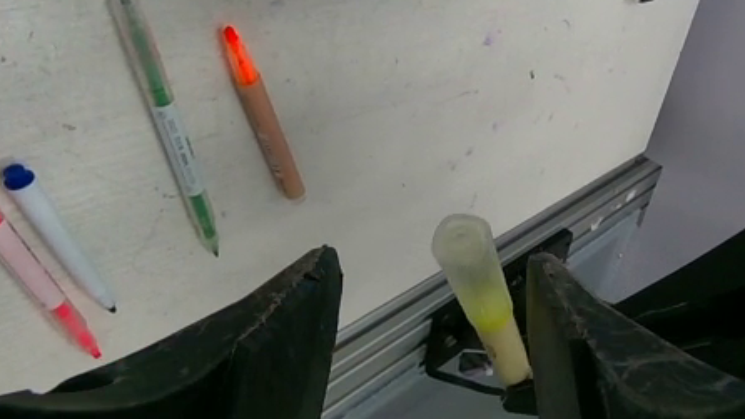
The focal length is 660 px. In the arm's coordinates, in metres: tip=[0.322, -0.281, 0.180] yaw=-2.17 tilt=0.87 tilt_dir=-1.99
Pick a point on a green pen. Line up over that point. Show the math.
Green pen: at (134, 27)
Spot straight below the gripper: (88, 33)
Offset right in the image: about 0.014 m
Offset up in the image: about 0.000 m
Image right, in the arm's axes = (cos(yaw), sin(yaw)) = (cos(-2.17), sin(-2.17)) = (-0.564, -0.826)
Image up, in the arm's axes = (-sin(yaw), cos(yaw)) = (0.826, -0.564)
Move = offset right * image right + offset up * image up = 0.014 * (-0.564, -0.826) + 0.000 * (0.826, -0.564) = (-0.008, -0.012) m
New position = tip + move = (0.322, -0.281) + (-0.008, -0.012) = (0.314, -0.293) m
Length of the move = sqrt((-0.008)^2 + (-0.012)^2) = 0.014 m
Already lined up (within 0.02 m)? 0.014 < 0.02, so yes
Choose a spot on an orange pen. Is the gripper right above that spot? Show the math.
Orange pen: at (259, 111)
Spot straight below the gripper: (88, 33)
Offset right in the image: about 0.053 m
Offset up in the image: about -0.057 m
Image right, in the arm's axes = (cos(yaw), sin(yaw)) = (cos(-2.17), sin(-2.17)) = (-0.564, -0.826)
Image up, in the arm's axes = (-sin(yaw), cos(yaw)) = (0.826, -0.564)
Move = offset right * image right + offset up * image up = 0.053 * (-0.564, -0.826) + (-0.057) * (0.826, -0.564) = (-0.077, -0.012) m
New position = tip + move = (0.322, -0.281) + (-0.077, -0.012) = (0.245, -0.293) m
Length of the move = sqrt((-0.077)^2 + (-0.012)^2) = 0.078 m
Lined up (within 0.02 m)? 0.078 >= 0.02, so no
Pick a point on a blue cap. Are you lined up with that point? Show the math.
Blue cap: at (19, 177)
Spot straight below the gripper: (88, 33)
Offset right in the image: about -0.042 m
Offset up in the image: about -0.036 m
Image right, in the arm's axes = (cos(yaw), sin(yaw)) = (cos(-2.17), sin(-2.17)) = (-0.564, -0.826)
Image up, in the arm's axes = (-sin(yaw), cos(yaw)) = (0.826, -0.564)
Move = offset right * image right + offset up * image up = -0.042 * (-0.564, -0.826) + (-0.036) * (0.826, -0.564) = (-0.006, 0.055) m
New position = tip + move = (0.322, -0.281) + (-0.006, 0.055) = (0.316, -0.226) m
Length of the move = sqrt((-0.006)^2 + 0.055^2) = 0.055 m
Lined up (within 0.02 m)? 0.055 >= 0.02, so no
